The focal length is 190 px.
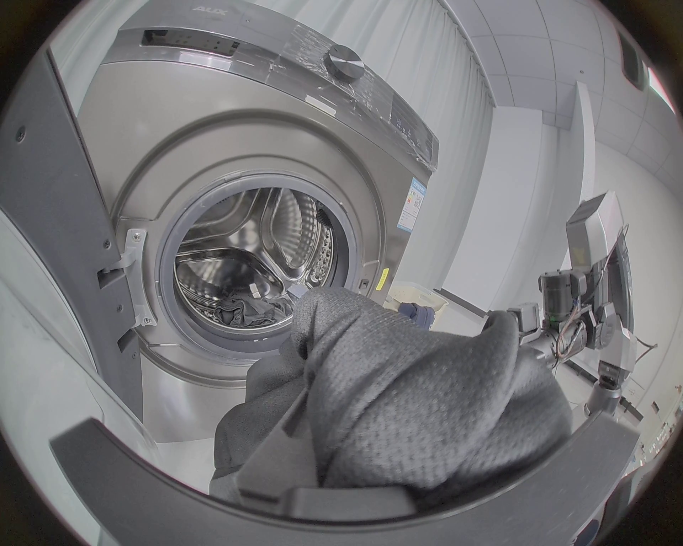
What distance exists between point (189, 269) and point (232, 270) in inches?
4.77

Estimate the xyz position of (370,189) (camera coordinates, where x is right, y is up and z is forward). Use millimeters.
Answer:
(50, 139, 297)

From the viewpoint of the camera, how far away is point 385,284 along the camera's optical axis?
1.430ft

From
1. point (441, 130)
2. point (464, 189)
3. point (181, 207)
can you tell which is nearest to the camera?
point (181, 207)

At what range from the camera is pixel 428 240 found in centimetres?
165.3

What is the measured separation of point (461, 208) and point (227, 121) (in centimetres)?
236.1

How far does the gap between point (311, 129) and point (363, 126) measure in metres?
0.083

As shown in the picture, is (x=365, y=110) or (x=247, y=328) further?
(x=247, y=328)

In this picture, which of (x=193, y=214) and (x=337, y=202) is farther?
(x=337, y=202)

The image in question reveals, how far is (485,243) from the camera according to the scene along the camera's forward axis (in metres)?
1.953

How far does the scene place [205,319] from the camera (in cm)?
28.5

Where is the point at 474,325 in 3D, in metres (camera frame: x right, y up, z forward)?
(1.411, -0.576, 1.662)

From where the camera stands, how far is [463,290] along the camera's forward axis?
2.178 m

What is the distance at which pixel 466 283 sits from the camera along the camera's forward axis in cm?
214.8

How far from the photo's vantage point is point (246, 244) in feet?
1.577

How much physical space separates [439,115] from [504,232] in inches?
63.71

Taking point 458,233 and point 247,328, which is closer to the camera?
point 247,328

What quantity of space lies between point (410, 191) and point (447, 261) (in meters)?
2.279

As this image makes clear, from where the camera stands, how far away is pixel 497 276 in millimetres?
1859

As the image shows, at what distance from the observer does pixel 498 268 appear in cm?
184.7

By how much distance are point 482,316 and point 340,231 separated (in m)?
2.551

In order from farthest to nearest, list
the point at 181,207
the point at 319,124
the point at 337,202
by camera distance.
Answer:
the point at 337,202 → the point at 319,124 → the point at 181,207

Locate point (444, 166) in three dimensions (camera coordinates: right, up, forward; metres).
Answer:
(0.863, 0.879, 1.299)
